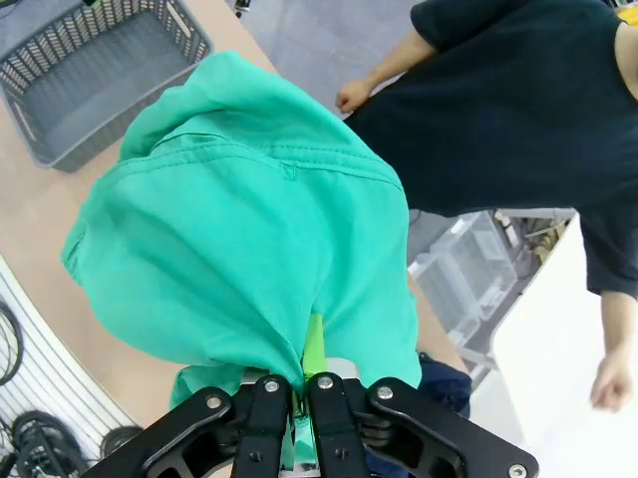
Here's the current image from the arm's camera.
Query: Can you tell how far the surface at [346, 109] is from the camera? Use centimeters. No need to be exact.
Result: Approximately 86 centimetres.
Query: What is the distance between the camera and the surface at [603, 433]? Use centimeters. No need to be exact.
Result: I'd estimate 113 centimetres.
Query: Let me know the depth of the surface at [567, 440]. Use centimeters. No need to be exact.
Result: Its depth is about 125 centimetres.
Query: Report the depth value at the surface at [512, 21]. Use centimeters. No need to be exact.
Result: Approximately 43 centimetres.
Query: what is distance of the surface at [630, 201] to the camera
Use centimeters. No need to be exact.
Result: 43 centimetres, roughly.
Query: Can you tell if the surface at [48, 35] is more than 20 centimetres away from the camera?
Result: Yep.
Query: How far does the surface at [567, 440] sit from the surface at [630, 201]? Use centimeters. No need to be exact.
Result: It's about 146 centimetres.
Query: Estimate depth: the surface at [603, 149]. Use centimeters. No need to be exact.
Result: Roughly 41 centimetres from the viewpoint.
